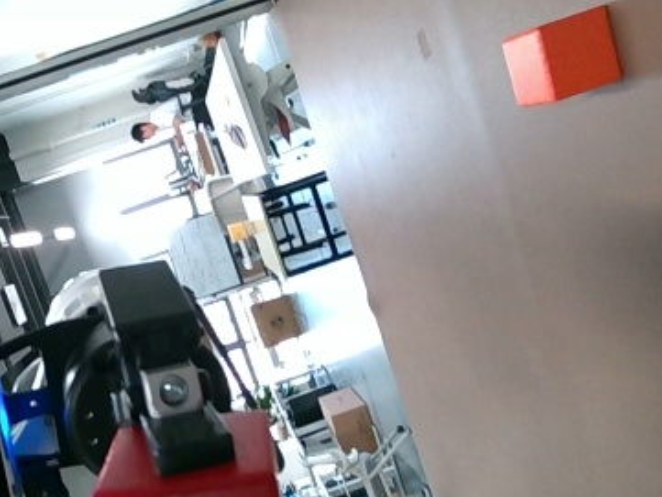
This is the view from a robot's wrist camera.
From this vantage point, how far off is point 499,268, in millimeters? 801 mm
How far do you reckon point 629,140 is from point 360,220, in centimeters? 86.8 cm
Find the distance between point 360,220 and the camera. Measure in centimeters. 136.7 cm
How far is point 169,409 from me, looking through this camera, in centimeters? 20.1 cm
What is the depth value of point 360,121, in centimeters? 114.1 cm
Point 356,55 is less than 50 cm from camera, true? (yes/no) No
